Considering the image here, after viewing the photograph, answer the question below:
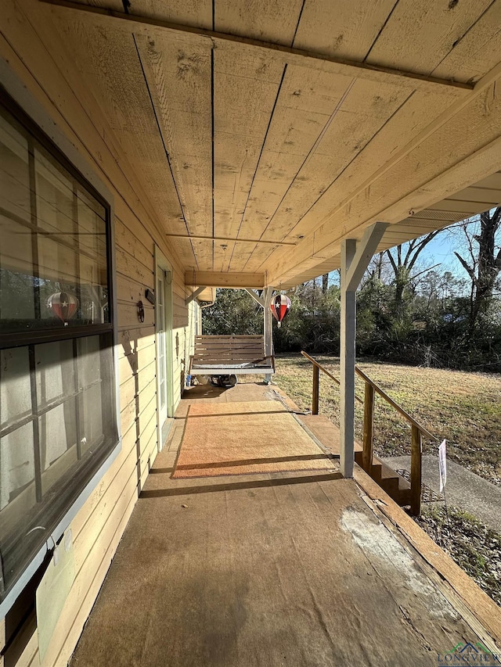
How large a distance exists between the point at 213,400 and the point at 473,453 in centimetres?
373

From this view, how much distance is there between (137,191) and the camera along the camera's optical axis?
1838mm

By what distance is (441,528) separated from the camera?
236 cm

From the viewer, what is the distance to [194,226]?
269 centimetres

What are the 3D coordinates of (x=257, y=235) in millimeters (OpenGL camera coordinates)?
(72, 1058, -2969)

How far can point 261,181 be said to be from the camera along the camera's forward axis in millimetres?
1783

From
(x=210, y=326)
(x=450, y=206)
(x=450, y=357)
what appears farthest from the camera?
(x=210, y=326)

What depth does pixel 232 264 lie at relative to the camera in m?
4.62

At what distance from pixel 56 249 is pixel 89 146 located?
57 cm

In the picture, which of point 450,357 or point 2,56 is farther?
point 450,357

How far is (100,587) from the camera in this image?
1.30 metres

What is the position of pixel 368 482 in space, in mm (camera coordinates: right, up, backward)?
(955, -1212, -2225)

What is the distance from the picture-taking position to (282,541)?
1608 millimetres

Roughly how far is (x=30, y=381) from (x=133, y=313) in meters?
1.09

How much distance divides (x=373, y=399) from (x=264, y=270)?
10.6 feet

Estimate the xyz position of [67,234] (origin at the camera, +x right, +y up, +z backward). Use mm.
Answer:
(-637, 346, -957)

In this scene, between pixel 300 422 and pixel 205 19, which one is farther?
pixel 300 422

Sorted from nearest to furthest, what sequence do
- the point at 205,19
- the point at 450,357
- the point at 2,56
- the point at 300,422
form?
the point at 2,56 < the point at 205,19 < the point at 300,422 < the point at 450,357

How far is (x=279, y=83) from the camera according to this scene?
103 centimetres

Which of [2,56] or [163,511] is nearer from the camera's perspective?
[2,56]

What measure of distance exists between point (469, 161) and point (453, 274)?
1362 cm

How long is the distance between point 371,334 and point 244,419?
10544 mm

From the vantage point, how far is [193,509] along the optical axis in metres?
1.88
